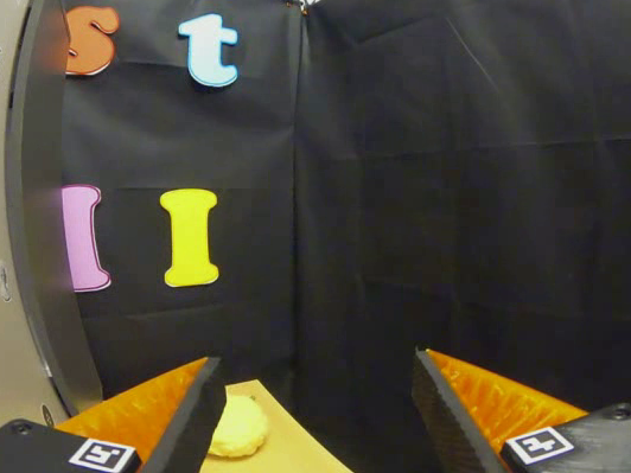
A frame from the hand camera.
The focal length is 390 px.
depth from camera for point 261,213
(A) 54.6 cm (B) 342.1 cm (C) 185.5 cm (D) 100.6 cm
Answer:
(D)
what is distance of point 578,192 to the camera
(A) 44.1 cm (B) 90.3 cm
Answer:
(A)
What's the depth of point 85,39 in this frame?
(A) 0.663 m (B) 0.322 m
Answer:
(A)
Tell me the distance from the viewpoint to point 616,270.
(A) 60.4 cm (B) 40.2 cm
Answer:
(B)
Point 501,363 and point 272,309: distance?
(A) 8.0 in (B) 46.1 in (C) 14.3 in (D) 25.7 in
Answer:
(D)
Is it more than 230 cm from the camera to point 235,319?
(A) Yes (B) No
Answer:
(B)
